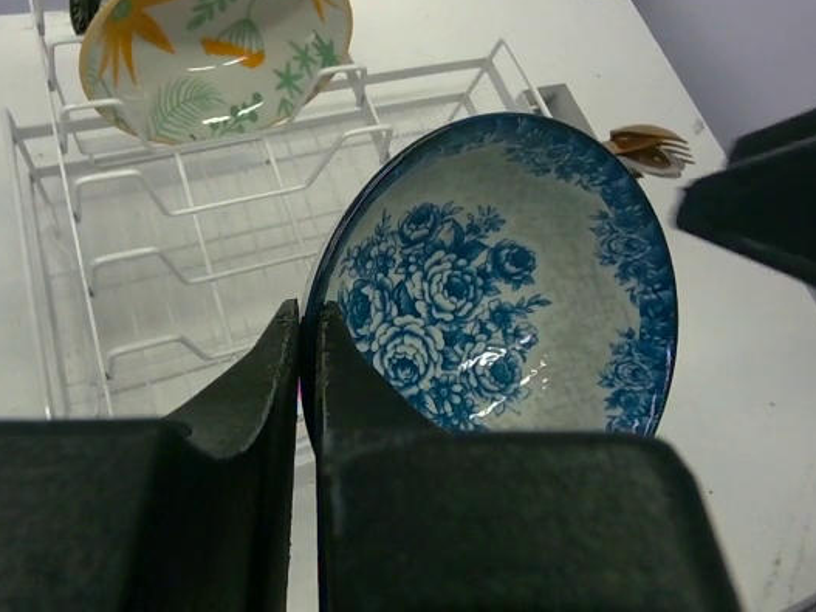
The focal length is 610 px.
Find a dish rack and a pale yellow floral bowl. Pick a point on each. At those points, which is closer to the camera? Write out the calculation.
Dish rack: at (166, 251), depth: about 51.7 cm
Pale yellow floral bowl: at (214, 42), depth: about 31.1 cm
Comparison: 31.1 < 51.7
Closer to the camera: pale yellow floral bowl
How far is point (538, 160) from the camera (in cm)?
17.0
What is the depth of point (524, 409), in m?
0.189
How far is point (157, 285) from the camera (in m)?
0.503
